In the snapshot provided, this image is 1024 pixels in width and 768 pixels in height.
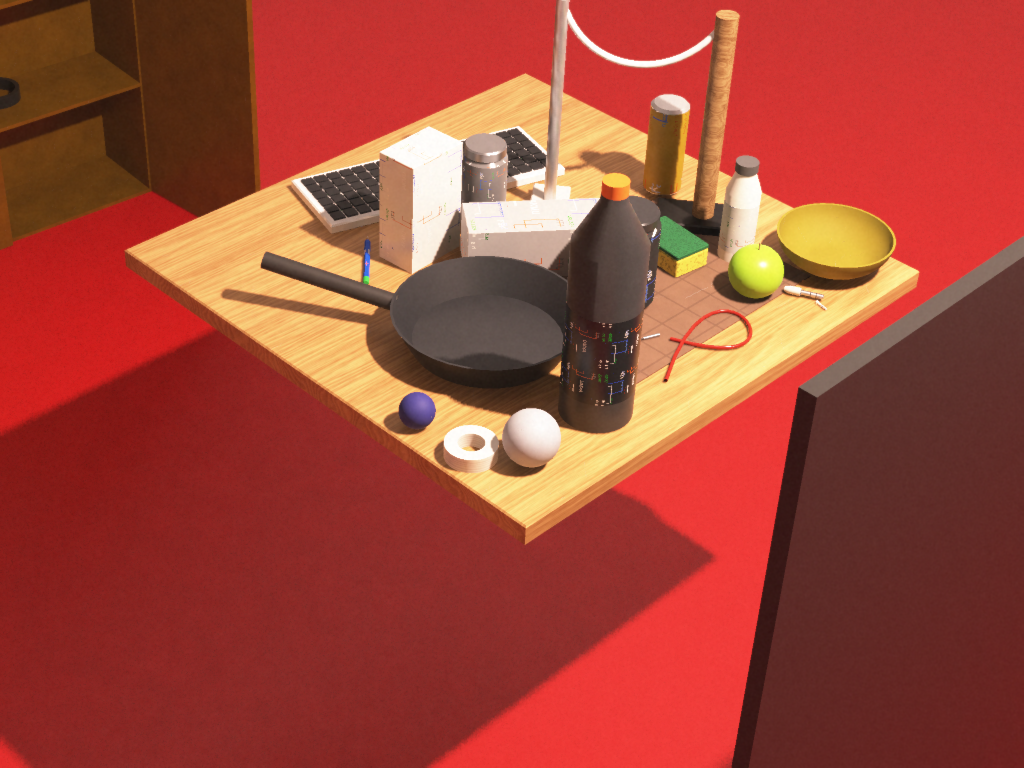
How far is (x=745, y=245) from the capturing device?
2.37m

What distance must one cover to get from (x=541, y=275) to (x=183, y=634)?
38.92 inches

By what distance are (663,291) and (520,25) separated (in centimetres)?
246.7

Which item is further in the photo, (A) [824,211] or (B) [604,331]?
(A) [824,211]

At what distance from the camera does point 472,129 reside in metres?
2.64

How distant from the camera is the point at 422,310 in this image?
7.387 ft

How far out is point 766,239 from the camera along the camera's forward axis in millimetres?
2435

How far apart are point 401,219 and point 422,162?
8.6 centimetres

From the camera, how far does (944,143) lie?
425.7 cm

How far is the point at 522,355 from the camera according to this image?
2193mm

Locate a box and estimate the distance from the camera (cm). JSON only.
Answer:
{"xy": [420, 199], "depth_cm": 227.5}

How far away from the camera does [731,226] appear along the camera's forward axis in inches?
92.53

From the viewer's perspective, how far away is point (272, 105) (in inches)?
167.74

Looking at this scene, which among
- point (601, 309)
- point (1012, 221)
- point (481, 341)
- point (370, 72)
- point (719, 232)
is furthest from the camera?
point (370, 72)

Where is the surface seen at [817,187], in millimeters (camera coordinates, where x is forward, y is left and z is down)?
(4072, -686, -441)

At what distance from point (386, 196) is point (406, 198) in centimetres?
3.7

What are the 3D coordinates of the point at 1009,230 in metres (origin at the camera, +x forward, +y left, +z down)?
(3.963, -1.087, -0.335)

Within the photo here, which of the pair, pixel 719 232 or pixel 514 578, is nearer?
pixel 719 232
